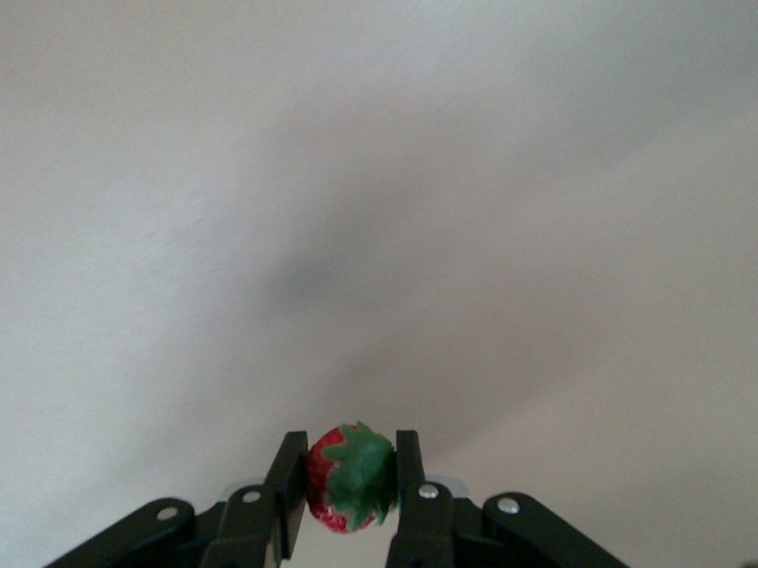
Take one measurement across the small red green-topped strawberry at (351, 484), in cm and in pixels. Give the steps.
Actual span ~ 3.1 cm
Edges: (351, 425), (351, 531)
Span in the image = 531 - 425 = 106 px
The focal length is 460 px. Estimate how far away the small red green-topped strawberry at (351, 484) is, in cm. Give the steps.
Distance = focal length * actual span / span in the image = 460 * 3.1 / 106 = 13.5 cm
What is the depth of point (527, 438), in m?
0.39
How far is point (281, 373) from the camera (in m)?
0.37
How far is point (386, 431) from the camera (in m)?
0.39
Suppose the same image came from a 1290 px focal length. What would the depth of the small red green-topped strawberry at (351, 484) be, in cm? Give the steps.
Distance = focal length * actual span / span in the image = 1290 * 3.1 / 106 = 37.7 cm
